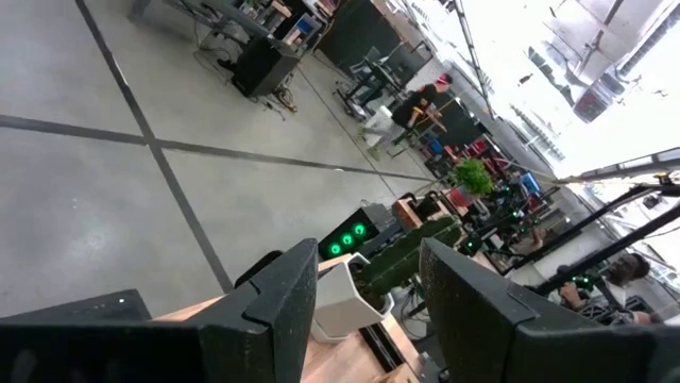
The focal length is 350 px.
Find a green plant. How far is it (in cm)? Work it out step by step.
Pixel: (471, 176)
Edge pixels: (459, 164), (490, 191)
Span in pixels = √((490 - 459)² + (191 - 164)²) = 41 px
True span ≈ 22.4 cm
Distance = focal length × true span / span in pixels = 350 × 22.4 / 41 = 191.2 cm
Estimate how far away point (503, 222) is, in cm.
217.5
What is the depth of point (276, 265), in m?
0.083
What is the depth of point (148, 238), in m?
1.626
